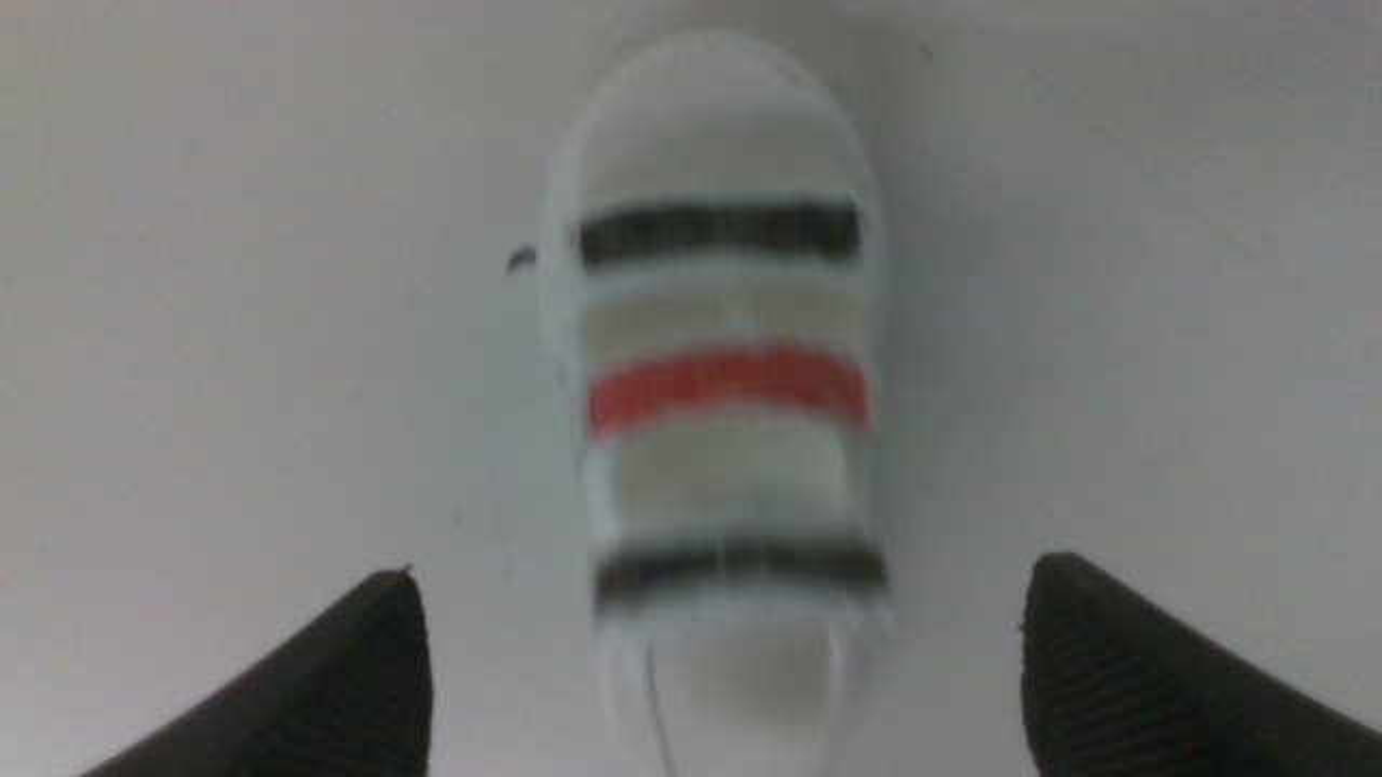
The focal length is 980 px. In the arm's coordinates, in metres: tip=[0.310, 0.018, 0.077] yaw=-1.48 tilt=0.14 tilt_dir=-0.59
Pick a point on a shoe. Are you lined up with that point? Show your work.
Shoe: pixel (724, 389)
Where the gripper would land: (703, 561)
Gap right in the image ≈ 0.004 m
Gap up in the image ≈ 0.024 m
Image right, in the arm's axes = (cos(yaw), sin(yaw)) = (cos(-1.48), sin(-1.48)) = (0.091, -0.996)
Image up, in the arm's axes = (-sin(yaw), cos(yaw)) = (0.996, 0.091)
Move = gap right × image right + gap up × image up = 0.004 × (0.091, -0.996) + 0.024 × (0.996, 0.091) = (0.024, -0.002) m
New position = tip + move = (0.310, 0.018) + (0.024, -0.002) = (0.334, 0.016) m
Distance to move = √(0.024² + (-0.002)²) = 0.024 m
Lined up (within 0.02 m)? 0.024 ≥ 0.02, so no
